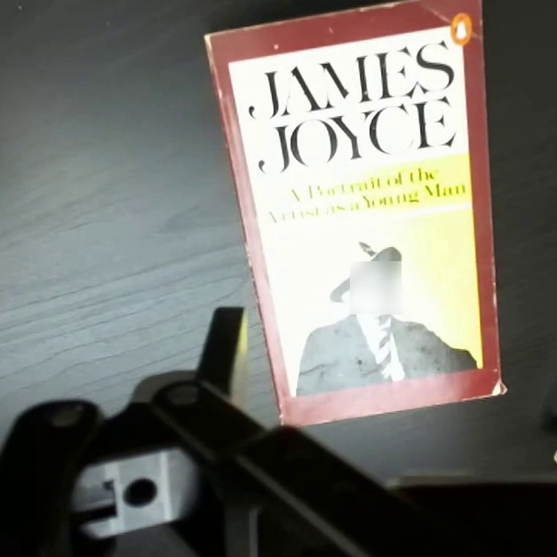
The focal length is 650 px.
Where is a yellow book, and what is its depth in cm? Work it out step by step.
Location: (363, 181)
Edge pixels: (341, 11), (407, 410)
Apparent size = √((407 − 341)² + (410 − 11)²) = 404 px
Real size ≈ 17.5 cm
Distance = focal length × real size ÷ apparent size = 650 × 17.5 ÷ 404 = 28.2 cm
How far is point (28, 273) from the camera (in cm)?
29.6
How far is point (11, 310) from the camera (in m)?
0.303
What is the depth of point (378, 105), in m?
0.251
